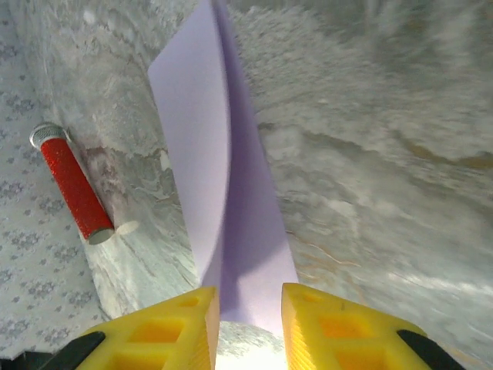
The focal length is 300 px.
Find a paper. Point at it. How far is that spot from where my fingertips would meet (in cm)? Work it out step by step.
Where the fingertips would meet: pixel (250, 299), depth: about 9.3 cm
Paper: pixel (232, 213), depth: about 19.7 cm
Ahead = object depth - fingertip depth = 19.7 - 9.3 = 10.4 cm
Right of the fingertips: about -1.1 cm
Down from the fingertips: about -1.7 cm
Total distance = sqrt(ahead^2 + right^2 + down^2) = sqrt(10.4^2 + (-1.1)^2 + (-1.7)^2) = 10.6 cm
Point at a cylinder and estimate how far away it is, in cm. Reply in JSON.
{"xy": [48, 139], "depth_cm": 47.1}
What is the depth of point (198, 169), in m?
0.21
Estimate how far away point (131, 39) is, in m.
0.24
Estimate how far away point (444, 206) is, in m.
0.10
